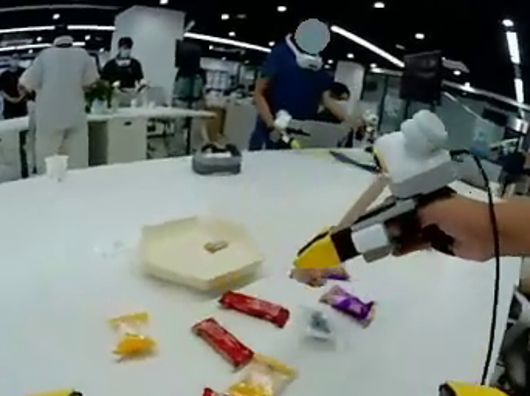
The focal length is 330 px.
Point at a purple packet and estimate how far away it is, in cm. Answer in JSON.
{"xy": [347, 303], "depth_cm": 45.8}
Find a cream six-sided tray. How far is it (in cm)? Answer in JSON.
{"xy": [206, 254], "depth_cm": 56.5}
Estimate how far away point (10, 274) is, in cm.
42.6
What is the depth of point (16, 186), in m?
0.787
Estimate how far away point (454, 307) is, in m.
0.497
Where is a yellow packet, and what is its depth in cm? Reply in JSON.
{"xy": [265, 376], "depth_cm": 31.6}
